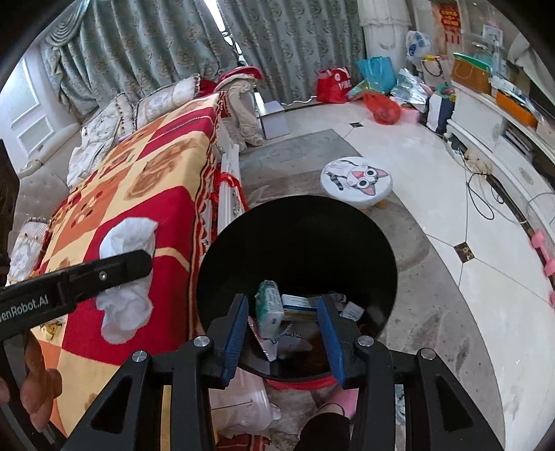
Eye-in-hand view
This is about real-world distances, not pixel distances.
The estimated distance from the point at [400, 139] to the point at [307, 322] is 1.323 m.
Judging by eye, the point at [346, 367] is 0.066 m from the camera.
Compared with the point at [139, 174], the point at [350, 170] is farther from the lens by 0.315 m.
